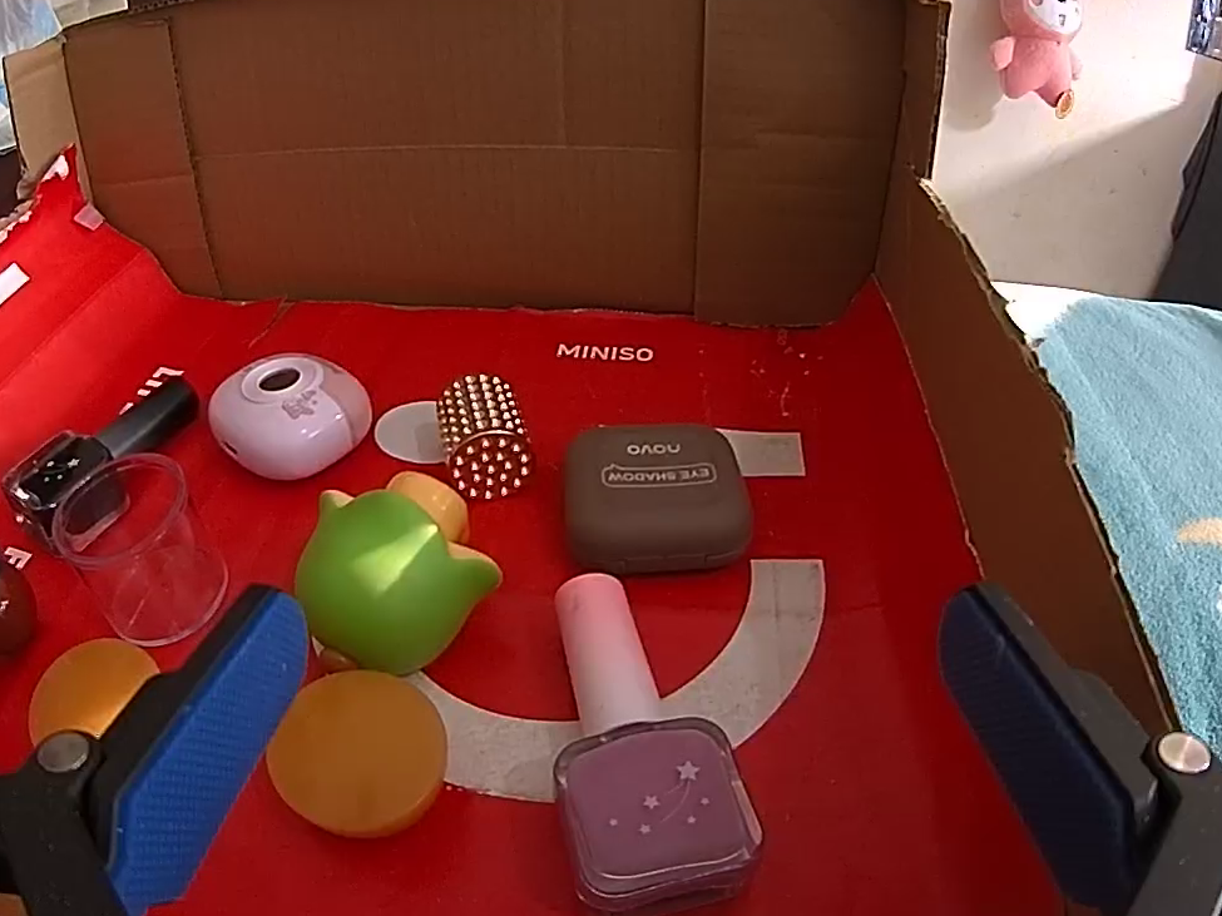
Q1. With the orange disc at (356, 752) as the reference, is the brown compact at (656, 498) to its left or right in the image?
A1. right

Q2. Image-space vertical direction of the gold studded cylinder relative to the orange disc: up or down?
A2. up

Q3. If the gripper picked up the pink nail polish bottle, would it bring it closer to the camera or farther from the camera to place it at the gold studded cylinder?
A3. farther

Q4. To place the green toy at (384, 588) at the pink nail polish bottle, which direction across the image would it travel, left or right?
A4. right

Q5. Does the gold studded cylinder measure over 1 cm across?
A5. yes

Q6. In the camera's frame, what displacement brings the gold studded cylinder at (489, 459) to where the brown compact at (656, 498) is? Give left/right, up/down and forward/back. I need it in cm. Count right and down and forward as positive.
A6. (+4.6, +0.7, -2.0)

